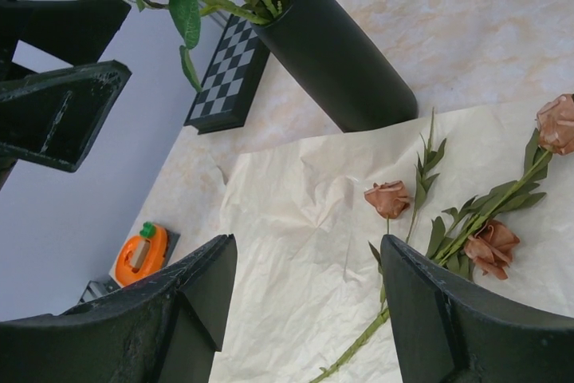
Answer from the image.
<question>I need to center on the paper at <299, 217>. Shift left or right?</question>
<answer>The paper at <299, 217>? left.</answer>
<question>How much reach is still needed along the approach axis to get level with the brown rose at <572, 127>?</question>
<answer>I'd say 11.6 cm.</answer>
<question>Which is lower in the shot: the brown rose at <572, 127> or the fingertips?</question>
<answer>The fingertips are lower in the shot.</answer>
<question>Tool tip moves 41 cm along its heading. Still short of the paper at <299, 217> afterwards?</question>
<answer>No</answer>
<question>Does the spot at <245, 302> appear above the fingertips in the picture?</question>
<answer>No.</answer>
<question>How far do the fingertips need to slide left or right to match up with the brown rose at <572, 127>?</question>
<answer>From here, 19.1 cm to the right.</answer>
